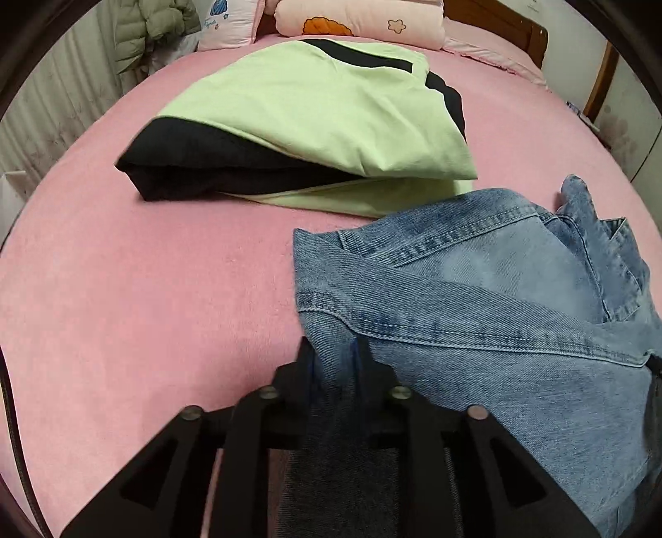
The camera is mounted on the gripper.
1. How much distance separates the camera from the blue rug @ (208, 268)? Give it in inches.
Not visible
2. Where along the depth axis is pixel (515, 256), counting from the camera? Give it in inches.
5.2 in
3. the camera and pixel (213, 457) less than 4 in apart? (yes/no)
Yes
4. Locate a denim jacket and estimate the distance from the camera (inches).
(476, 323), 4.5 in
